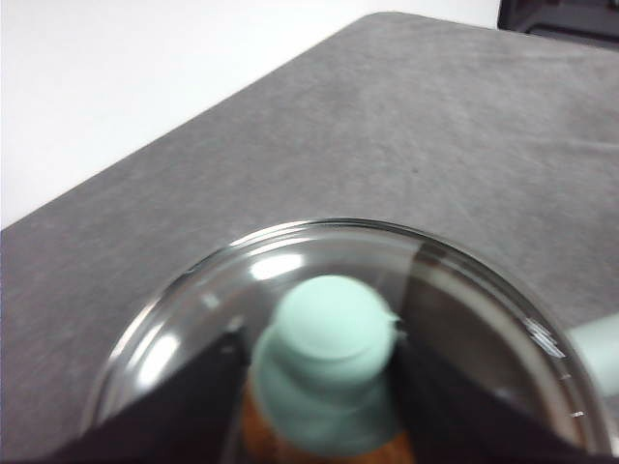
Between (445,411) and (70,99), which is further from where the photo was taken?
(70,99)

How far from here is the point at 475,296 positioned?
0.166 m

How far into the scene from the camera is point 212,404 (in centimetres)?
9.4

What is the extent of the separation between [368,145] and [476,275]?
0.336 metres

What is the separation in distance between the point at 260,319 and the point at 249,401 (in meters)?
0.049

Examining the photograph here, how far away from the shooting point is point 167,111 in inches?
20.51

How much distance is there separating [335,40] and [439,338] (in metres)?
0.620

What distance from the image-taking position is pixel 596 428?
0.403 feet

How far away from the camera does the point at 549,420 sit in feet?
0.446

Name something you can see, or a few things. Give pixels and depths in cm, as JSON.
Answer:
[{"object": "potato", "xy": [262, 436], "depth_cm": 12.2}, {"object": "mint knob", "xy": [330, 337], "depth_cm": 10.2}]

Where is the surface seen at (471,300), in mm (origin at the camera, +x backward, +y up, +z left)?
(-167, -26, -58)

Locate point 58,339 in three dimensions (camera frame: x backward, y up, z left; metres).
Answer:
(-0.334, -0.081, 0.195)

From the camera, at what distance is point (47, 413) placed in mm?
294

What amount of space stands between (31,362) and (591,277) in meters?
0.424

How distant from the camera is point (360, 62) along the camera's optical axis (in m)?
0.627

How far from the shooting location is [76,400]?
0.298 meters

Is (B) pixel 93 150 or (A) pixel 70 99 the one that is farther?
(B) pixel 93 150

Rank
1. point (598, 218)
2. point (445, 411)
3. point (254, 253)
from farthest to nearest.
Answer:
point (598, 218) → point (254, 253) → point (445, 411)
